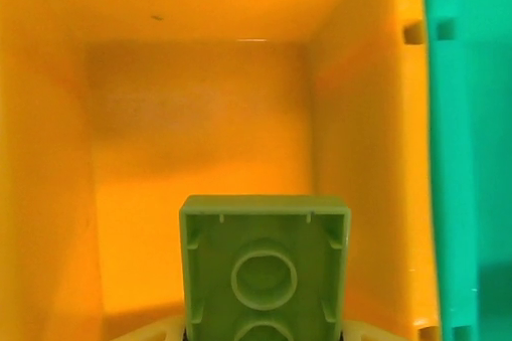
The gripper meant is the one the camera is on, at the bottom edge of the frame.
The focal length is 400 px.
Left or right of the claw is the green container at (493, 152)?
right
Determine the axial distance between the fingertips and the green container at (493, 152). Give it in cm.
roughly 12.5 centimetres
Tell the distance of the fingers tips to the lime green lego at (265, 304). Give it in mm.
roughly 18 millimetres
